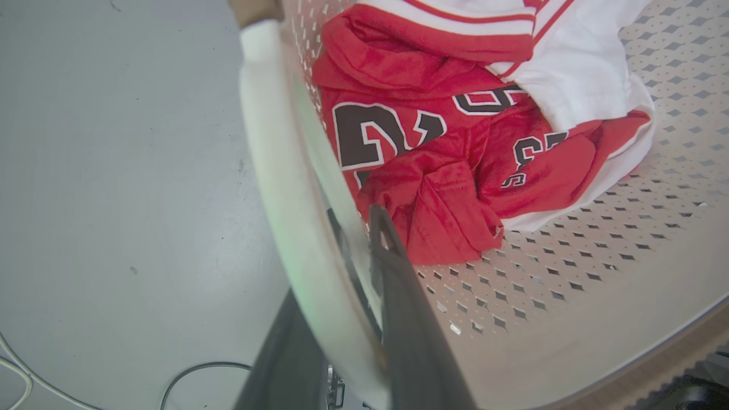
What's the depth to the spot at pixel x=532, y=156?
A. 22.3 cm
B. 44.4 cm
A
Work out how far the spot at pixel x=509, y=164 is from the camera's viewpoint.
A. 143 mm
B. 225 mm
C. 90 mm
B
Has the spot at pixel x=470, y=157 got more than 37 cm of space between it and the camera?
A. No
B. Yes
A
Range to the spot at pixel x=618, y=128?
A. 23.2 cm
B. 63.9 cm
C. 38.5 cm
A
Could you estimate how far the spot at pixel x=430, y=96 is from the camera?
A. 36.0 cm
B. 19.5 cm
B
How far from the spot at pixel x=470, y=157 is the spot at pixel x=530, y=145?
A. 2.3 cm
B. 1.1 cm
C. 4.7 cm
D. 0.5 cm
C
